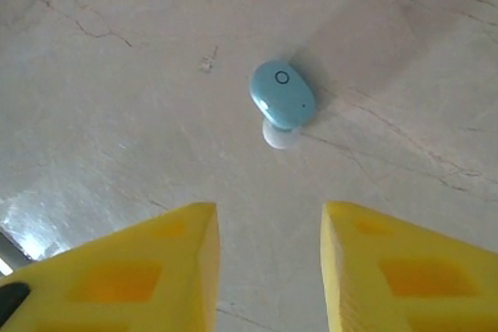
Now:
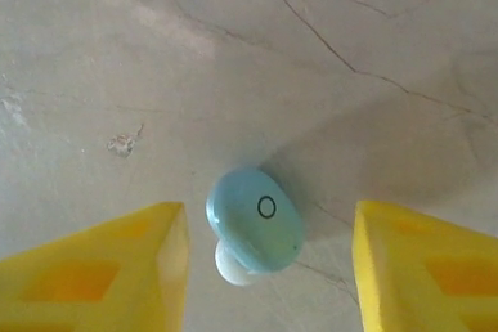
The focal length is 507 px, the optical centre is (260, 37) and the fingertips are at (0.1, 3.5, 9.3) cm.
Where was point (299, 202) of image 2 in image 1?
[313, 87]
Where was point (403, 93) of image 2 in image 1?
out of view
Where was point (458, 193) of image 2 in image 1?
[409, 62]
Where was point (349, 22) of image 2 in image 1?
out of view
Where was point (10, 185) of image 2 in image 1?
[146, 107]
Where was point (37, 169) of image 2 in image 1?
[160, 91]
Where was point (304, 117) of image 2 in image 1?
[305, 22]
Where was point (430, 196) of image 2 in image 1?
[391, 67]
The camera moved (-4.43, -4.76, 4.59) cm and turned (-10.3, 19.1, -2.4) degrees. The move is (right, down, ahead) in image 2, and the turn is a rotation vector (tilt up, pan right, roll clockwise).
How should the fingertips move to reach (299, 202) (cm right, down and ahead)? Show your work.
Match in image 1: (313, 87)
Lens distortion: small
Without the rotation = (313, 87) rotated by (10.3, -19.1, 2.4) degrees = (141, -7)
Parallax in y = -7 - 202 = -209 px
Pixels from centre = -7 - 37 = -44 px
Depth = (focal length × move down - pixels from centre × move ahead) / parallax = (507 × (-4.76) - (-44) × 4.59) / (-209) = (-2413.32 - (-201.96)) / (-209) = -2211.36 / (-209) = 10.6 cm
Right of the camera = (x - centre x) × depth / focal length = (299 - 260) × 10.6 / 507 = 0.8 cm
Down from the camera = (y - centre y) × depth / focal length = (202 - 37) × 10.6 / 507 = 3.4 cm
Offset = (right, down, depth) - fingertips = (0.8, 3.4, 10.6) - (0.1, 3.5, 9.3) = (0.7, -0.1, 1.3) cm
If I closed now, would that point be between the fingertips? maybe
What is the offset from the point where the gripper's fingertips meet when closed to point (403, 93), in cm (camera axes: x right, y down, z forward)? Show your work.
Match in image 1: out of view, so can't triangulate
Estimated depth ≈ 9.2 cm
Right of the camera = (x - centre x) × depth / focal length = (403 - 260) × 9.2 / 507 = 2.6 cm
Down from the camera = (y - centre y) × depth / focal length = (93 - 37) × 9.2 / 507 = 1.0 cm
Offset = (right, down, depth) - fingertips = (2.6, 1.0, 9.2) - (0.1, 3.5, 9.3) = (2.5, -2.5, -0.1) cm
If I closed now, would that point be between the fingertips? no
